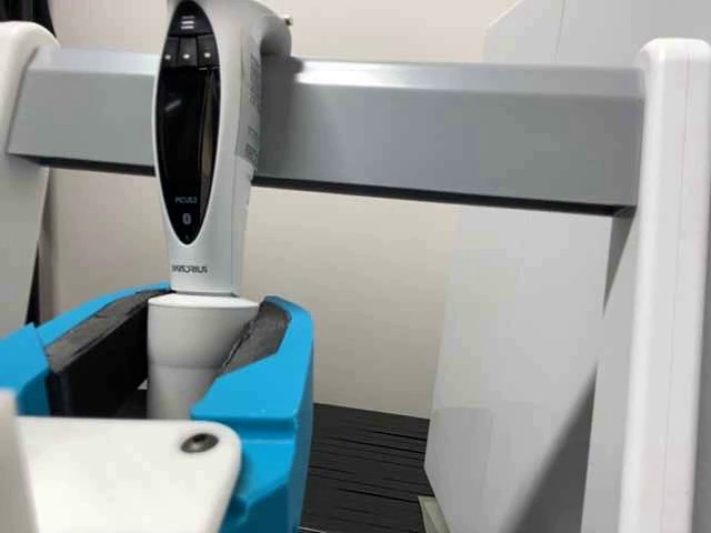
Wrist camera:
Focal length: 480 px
Q1. Is distance camera to the surface at (446,411) smaller than 100 cm? Answer yes or no.
A1. Yes

Q2. distance from camera to the pipette at (206,143)? Report lengths in centimeters. Number only.
A2. 11.9

Q3. I want the depth gap: how far behind the surface at (703,510) is the surface at (517,28)? Report lengths in centimeters. Number only.
A3. 19.3

Q4. In this photo, does the surface at (583,474) lie less than 14 cm from the point the shot was taken from? Answer yes or no.
A4. No

Q5. What's the depth to the surface at (556,205)? Report lengths in centimeters. Number only.
A5. 17.5

